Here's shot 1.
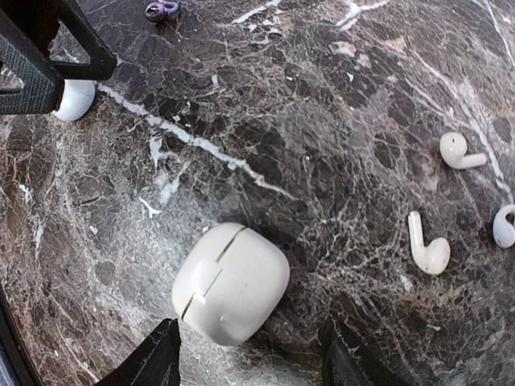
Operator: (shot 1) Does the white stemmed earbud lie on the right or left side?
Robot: left
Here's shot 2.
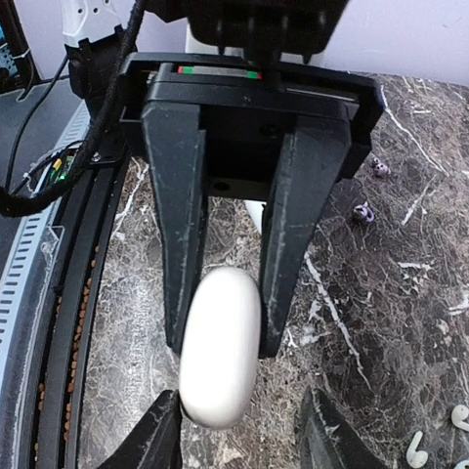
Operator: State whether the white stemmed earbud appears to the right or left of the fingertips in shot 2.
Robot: right
